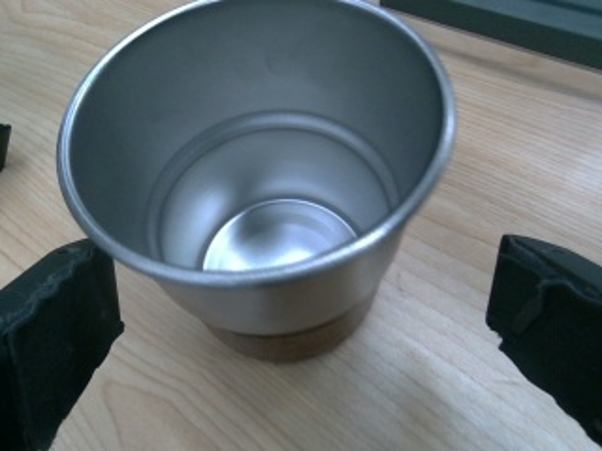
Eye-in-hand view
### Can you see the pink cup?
No

